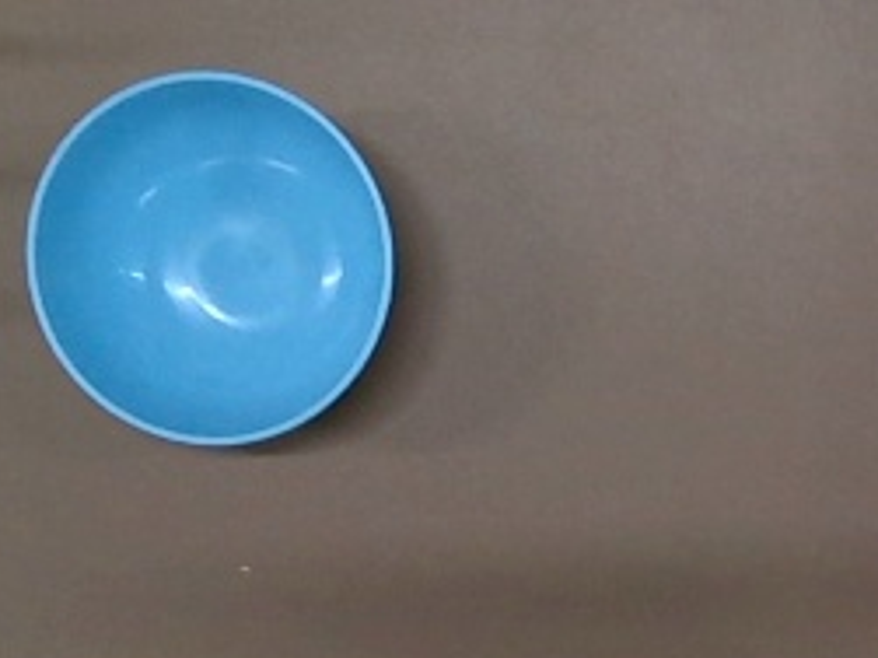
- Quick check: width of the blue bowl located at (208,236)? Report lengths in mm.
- Roughly 132 millimeters.
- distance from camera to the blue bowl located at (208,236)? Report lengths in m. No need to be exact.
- Around 0.53 meters.
